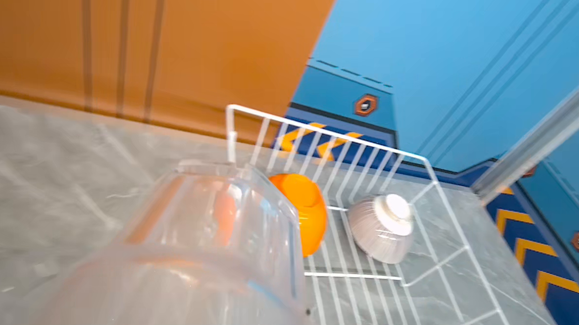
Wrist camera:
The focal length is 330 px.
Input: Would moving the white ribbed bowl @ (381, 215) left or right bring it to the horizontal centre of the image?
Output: left
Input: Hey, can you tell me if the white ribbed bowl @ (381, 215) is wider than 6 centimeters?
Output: yep
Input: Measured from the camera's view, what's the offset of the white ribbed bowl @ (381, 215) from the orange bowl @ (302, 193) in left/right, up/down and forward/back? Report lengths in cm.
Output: 11.4 right, 2.9 down and 7.6 forward
